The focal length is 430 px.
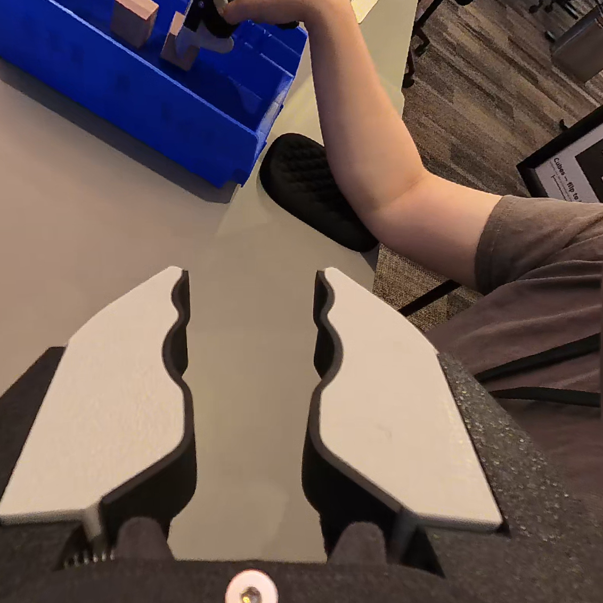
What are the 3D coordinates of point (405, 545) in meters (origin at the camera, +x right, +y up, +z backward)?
(0.015, -0.037, -0.066)

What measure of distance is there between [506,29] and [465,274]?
154.03 inches

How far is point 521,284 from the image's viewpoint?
0.436 m

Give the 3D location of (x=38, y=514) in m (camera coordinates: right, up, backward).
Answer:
(-0.038, -0.031, -0.058)

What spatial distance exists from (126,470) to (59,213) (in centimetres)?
38.3

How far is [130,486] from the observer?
6.3cm

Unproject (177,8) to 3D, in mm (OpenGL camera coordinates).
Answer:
(-156, 361, -516)

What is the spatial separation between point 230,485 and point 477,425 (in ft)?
1.075

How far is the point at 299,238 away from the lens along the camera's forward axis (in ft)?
1.723

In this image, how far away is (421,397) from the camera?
8.5 cm

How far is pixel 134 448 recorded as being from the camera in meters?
0.069

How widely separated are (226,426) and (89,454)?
1.083 feet

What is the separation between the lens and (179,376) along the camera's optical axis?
3.91 inches

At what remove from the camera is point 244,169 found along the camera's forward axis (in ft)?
1.471

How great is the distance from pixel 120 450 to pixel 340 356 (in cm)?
4.8

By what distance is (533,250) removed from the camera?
44.6 centimetres

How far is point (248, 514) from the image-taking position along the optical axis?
36.3cm
